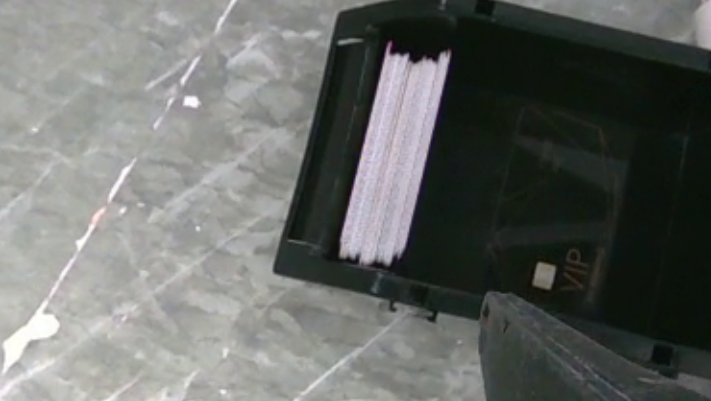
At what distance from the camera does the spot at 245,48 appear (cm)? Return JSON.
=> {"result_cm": 40}
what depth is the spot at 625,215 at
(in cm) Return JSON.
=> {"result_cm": 39}
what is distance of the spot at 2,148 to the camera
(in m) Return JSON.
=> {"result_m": 0.38}
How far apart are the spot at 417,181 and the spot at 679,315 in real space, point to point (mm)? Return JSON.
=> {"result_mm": 126}
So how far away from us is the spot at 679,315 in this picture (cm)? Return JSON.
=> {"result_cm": 36}
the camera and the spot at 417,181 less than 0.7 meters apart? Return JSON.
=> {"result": true}
